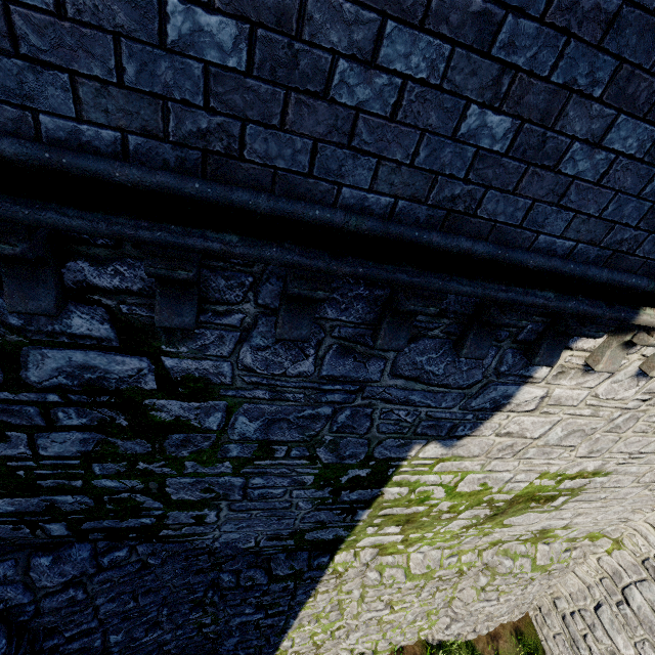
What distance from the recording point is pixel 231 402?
375 cm

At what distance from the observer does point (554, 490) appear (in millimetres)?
7066

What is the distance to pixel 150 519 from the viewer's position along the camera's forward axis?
5.21m

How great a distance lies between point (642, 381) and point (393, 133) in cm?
549

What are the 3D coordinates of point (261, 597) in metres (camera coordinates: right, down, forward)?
(-1.50, 6.11, 7.42)

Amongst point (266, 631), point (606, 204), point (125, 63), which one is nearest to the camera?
point (125, 63)

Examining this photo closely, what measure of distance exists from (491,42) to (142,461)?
515 centimetres

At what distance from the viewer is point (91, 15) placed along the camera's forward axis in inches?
53.5

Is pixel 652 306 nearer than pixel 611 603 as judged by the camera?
Yes

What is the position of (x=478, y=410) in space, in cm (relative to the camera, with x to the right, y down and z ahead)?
(213, 118, 462)

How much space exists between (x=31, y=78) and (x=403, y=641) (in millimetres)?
14949

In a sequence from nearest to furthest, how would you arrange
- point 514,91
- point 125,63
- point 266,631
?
point 125,63 < point 514,91 < point 266,631

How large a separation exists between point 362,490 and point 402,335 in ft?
12.1

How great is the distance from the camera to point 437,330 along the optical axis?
3502 millimetres

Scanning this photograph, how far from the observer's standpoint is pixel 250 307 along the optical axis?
297cm

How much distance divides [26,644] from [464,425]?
25.9ft

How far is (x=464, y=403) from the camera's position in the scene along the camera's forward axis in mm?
4457

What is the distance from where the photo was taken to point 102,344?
9.80 feet

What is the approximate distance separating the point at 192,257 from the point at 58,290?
3.94ft

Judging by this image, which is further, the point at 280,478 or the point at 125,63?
the point at 280,478

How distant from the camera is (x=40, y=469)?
13.1ft

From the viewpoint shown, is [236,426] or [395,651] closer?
[236,426]

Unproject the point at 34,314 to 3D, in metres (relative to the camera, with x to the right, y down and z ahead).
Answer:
(-2.23, -0.10, 2.50)
